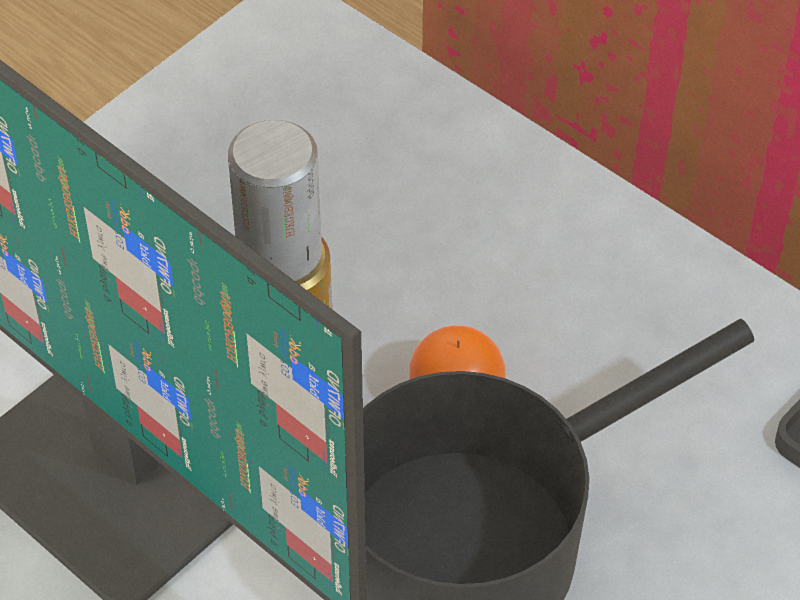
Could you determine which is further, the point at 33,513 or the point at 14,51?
the point at 14,51

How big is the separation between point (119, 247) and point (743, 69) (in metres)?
0.887

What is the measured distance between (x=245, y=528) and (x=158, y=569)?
0.441 feet

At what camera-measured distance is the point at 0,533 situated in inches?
68.65

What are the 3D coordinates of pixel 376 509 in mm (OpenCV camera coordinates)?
(-20, 174, 1754)

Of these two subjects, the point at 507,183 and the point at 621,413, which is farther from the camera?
the point at 507,183

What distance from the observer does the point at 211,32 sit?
2097 mm

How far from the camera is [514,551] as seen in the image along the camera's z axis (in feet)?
5.675

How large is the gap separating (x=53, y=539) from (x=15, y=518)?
0.040 metres

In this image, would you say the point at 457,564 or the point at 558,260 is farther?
the point at 558,260

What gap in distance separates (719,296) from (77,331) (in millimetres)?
606

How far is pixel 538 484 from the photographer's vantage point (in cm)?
176.9

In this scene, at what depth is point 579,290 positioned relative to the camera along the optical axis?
1.900m

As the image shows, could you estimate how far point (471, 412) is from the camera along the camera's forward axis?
1.741m

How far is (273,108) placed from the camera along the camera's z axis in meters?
2.035

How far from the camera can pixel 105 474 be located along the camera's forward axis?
1.767 metres

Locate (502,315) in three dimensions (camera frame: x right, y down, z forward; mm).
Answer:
(92, 14, 1883)

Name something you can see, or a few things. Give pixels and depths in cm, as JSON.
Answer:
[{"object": "pot", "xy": [491, 479], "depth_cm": 177.2}]
